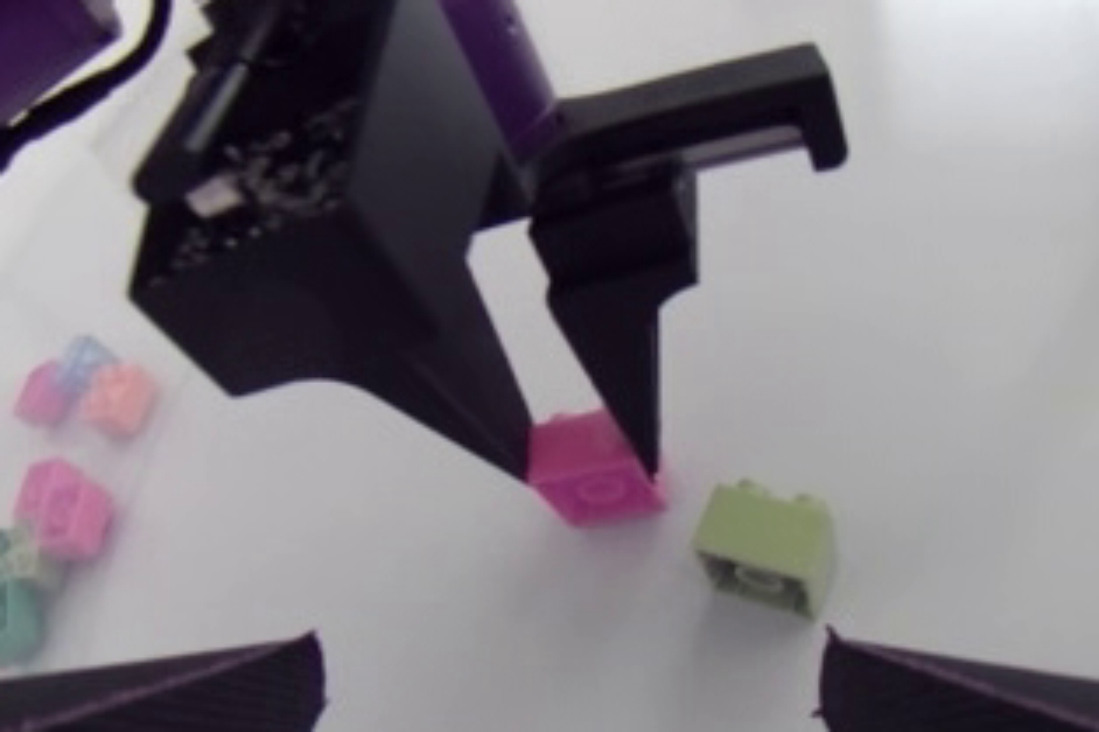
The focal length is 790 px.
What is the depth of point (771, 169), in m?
0.30
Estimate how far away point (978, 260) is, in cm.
24.4
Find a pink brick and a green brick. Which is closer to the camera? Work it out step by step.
Pink brick: pixel (589, 478), depth ≈ 22.1 cm
Green brick: pixel (761, 534), depth ≈ 18.9 cm
Comparison: 18.9 < 22.1
Answer: green brick
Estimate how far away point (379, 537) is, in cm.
27.0
